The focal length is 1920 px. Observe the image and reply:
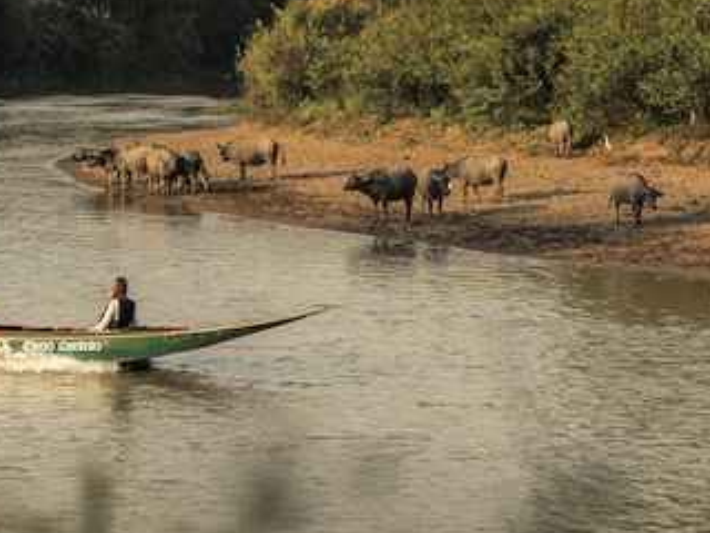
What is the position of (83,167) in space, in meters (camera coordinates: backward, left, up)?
(-55.00, 7.84, 2.85)

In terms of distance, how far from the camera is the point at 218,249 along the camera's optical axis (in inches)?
1531

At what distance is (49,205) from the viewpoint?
4613 cm

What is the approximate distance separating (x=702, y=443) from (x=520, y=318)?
872 centimetres

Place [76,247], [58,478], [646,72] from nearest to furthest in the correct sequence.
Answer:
1. [58,478]
2. [76,247]
3. [646,72]

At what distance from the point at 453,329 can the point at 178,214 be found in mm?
16749

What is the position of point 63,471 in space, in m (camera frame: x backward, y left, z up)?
(-20.31, 3.11, -2.19)

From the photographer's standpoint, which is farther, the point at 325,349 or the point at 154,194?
the point at 154,194

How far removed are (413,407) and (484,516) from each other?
5194 millimetres

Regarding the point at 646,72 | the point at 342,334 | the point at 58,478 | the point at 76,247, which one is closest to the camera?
the point at 58,478

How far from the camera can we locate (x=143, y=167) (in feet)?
162

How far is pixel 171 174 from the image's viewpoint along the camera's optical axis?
48.7 metres

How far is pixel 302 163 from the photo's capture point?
53880 mm

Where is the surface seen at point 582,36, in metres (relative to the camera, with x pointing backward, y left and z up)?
(-51.96, -6.10, 6.18)

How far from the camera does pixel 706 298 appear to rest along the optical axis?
32.2 m

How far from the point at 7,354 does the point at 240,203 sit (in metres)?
21.5

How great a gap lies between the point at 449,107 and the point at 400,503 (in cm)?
3744

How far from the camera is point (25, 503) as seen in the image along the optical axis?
18.9m

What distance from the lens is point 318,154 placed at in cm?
5566

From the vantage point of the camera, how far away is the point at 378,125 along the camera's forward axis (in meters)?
57.9

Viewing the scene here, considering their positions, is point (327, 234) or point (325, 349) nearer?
point (325, 349)

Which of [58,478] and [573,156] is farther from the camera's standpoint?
[573,156]

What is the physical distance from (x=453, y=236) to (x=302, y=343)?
11551mm
